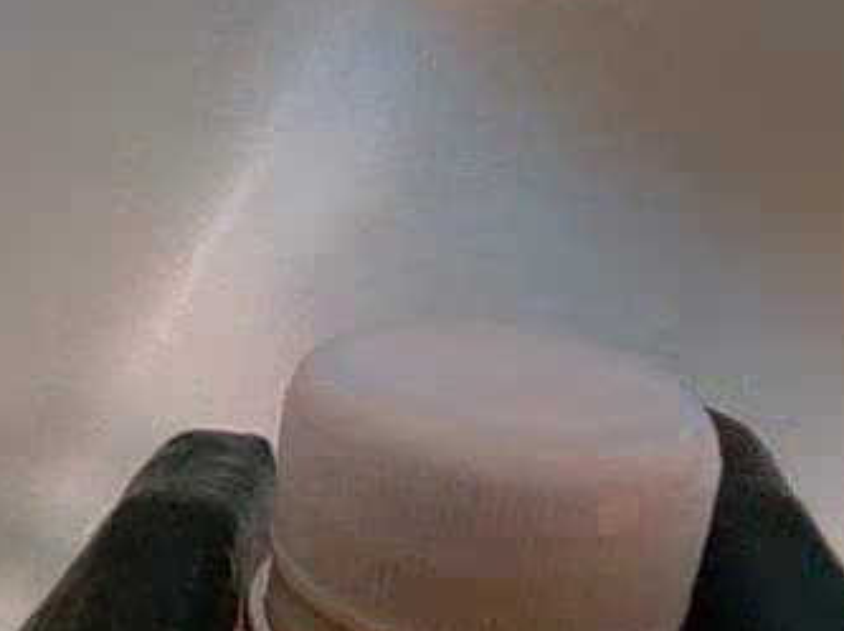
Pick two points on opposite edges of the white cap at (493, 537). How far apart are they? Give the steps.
True size ≈ 2.7 cm
Opposite edges: (279, 491), (690, 580)
Apparent size = √((690 − 279)² + (580 − 491)²) = 421 px
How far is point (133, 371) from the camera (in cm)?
22.0
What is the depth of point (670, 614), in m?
0.064
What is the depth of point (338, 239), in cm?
18.7
